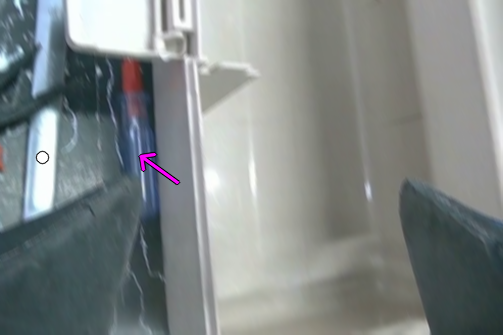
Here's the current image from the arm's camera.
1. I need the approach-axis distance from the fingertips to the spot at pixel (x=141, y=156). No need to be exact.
3 inches
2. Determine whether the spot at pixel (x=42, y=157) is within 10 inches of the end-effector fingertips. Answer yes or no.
Yes
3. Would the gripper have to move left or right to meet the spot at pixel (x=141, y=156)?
Left
